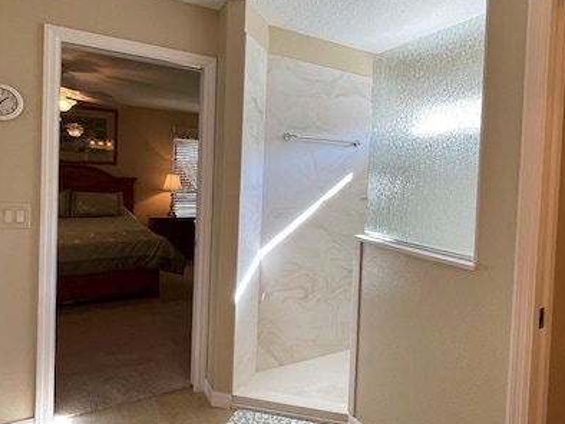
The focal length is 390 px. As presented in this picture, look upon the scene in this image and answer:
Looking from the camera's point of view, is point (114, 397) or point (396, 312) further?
point (114, 397)

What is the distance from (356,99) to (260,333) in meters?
1.83

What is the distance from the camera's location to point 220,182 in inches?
90.9

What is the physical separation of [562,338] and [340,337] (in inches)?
66.2

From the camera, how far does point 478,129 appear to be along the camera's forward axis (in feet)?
5.31

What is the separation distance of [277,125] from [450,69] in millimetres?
1177

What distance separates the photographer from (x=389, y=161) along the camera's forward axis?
84.7 inches

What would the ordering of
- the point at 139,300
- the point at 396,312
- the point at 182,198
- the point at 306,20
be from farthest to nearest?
the point at 182,198
the point at 139,300
the point at 306,20
the point at 396,312

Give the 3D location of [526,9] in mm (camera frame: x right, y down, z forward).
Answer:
(826, -685, 1189)

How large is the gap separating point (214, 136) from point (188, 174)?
13.4ft

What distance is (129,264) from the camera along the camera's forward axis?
4.07 meters

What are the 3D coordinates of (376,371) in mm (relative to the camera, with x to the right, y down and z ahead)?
(494, 816, 2009)

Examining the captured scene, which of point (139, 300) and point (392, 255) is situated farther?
point (139, 300)

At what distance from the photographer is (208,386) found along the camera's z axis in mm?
2514

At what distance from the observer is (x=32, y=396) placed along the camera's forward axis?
217 cm

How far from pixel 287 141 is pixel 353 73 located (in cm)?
76

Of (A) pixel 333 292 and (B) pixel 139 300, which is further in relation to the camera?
(B) pixel 139 300

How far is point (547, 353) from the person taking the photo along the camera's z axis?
1.28 m

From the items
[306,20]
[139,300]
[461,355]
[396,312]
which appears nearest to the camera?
[461,355]

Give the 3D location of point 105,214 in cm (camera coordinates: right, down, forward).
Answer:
(-221, 1, 517)

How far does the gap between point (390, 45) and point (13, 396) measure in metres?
3.01

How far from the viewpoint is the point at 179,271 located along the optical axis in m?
4.29

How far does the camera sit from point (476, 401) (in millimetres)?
1448
